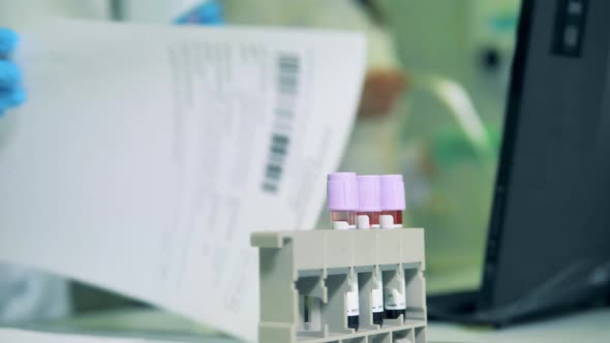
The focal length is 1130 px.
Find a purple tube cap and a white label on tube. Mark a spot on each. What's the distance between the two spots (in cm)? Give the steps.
Purple tube cap: at (342, 191), depth ≈ 56.2 cm
White label on tube: at (377, 293), depth ≈ 55.9 cm
Gap in the image plane ≈ 5.4 cm
Depth gap = 56.2 - 55.9 = 0.3 cm
Straight-line distance = √(gap in the image plane² + depth gap²) = √(5.4² + 0.3²) = 5.4 cm
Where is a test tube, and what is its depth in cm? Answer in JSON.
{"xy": [345, 220], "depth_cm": 56.8}
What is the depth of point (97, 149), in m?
0.817
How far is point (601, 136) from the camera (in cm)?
76.3
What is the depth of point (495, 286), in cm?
73.6
